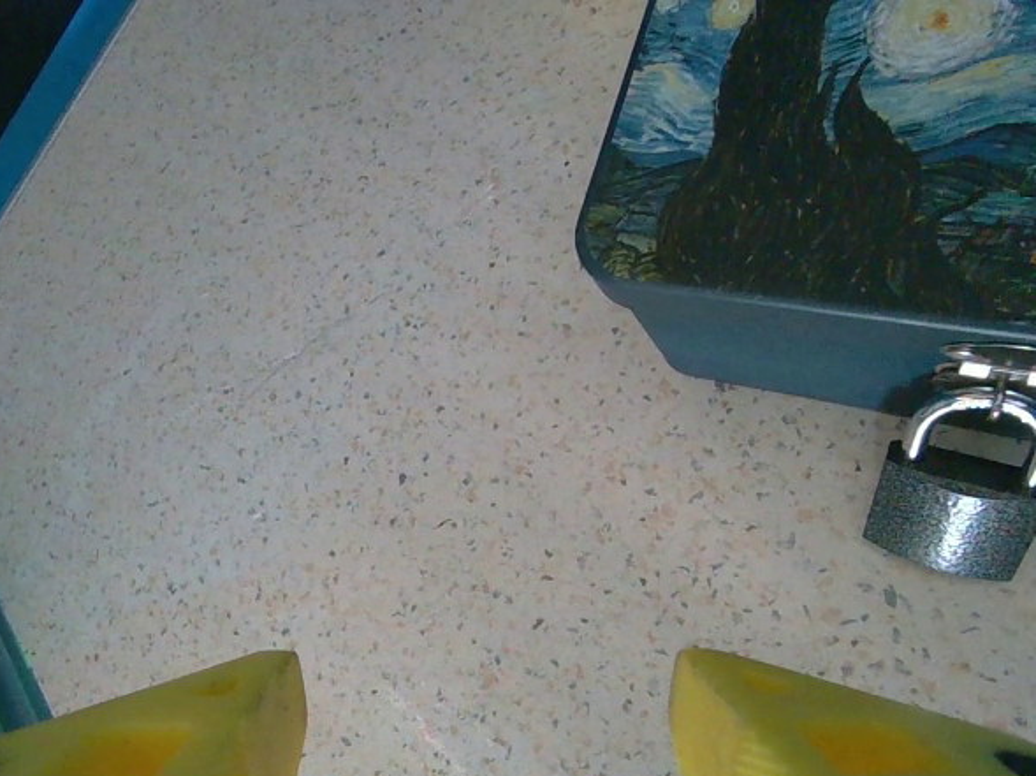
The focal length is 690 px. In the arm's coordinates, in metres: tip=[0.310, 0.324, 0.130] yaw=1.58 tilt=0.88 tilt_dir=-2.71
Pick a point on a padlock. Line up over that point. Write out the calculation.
Padlock: pixel (954, 497)
Where the gripper would land: (672, 670)
Error right in the image: about 0.071 m
Error up in the image: about 0.035 m
Image right, in the arm's axes = (cos(yaw), sin(yaw)) = (cos(1.58), sin(1.58)) = (-0.009, 1.000)
Image up, in the arm's axes = (-sin(yaw), cos(yaw)) = (-1.000, -0.009)
Move = error right * image right + error up * image up = 0.071 * (-0.009, 1.000) + 0.035 * (-1.000, -0.009) = (-0.036, 0.071) m
New position = tip + move = (0.310, 0.324) + (-0.036, 0.071) = (0.274, 0.395) m
Distance to move = sqrt((-0.036)^2 + 0.071^2) = 0.080 m
Lined up to begin with (within 0.02 m)? 0.080 >= 0.02, so no
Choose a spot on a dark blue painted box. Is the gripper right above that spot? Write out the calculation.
Dark blue painted box: pixel (790, 194)
Where the gripper would land: (672, 670)
Error right in the image: about 0.049 m
Error up in the image: about 0.089 m
Image right, in the arm's axes = (cos(yaw), sin(yaw)) = (cos(1.58), sin(1.58)) = (-0.009, 1.000)
Image up, in the arm's axes = (-sin(yaw), cos(yaw)) = (-1.000, -0.009)
Move = error right * image right + error up * image up = 0.049 * (-0.009, 1.000) + 0.089 * (-1.000, -0.009) = (-0.089, 0.048) m
New position = tip + move = (0.310, 0.324) + (-0.089, 0.048) = (0.221, 0.372) m
Distance to move = sqrt((-0.089)^2 + 0.048^2) = 0.101 m
Lined up (within 0.02 m)? 0.101 >= 0.02, so no
